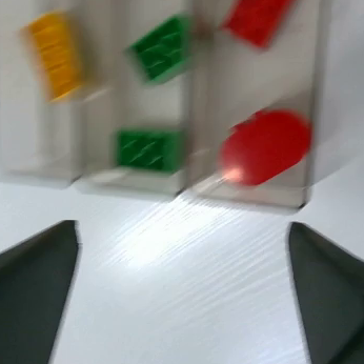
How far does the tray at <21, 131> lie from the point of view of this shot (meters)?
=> I'd estimate 0.373 m.
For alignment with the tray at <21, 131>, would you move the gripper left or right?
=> Looks like left.
